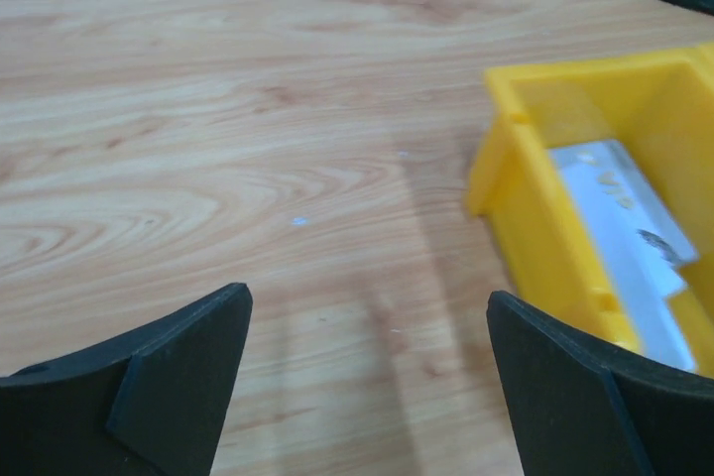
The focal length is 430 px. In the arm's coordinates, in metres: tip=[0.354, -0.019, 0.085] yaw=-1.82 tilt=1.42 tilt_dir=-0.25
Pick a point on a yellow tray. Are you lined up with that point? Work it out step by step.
Yellow tray: at (683, 101)
Spot straight below the gripper: (360, 356)
Error right in the picture ≈ 0.165 m
Error up in the picture ≈ 0.117 m
Picture right, in the arm's axes = (cos(yaw), sin(yaw)) = (cos(-1.82), sin(-1.82)) = (-0.247, -0.969)
Picture up, in the arm's axes = (-sin(yaw), cos(yaw)) = (0.969, -0.247)
Move = error right × picture right + error up × picture up = 0.165 × (-0.247, -0.969) + 0.117 × (0.969, -0.247) = (0.073, -0.189) m
Target = tip + move = (0.354, -0.019) + (0.073, -0.189) = (0.427, -0.208) m
Length of the move = √(0.073² + (-0.189)²) = 0.203 m
Lined up (within 0.02 m)? 0.203 ≥ 0.02, so no
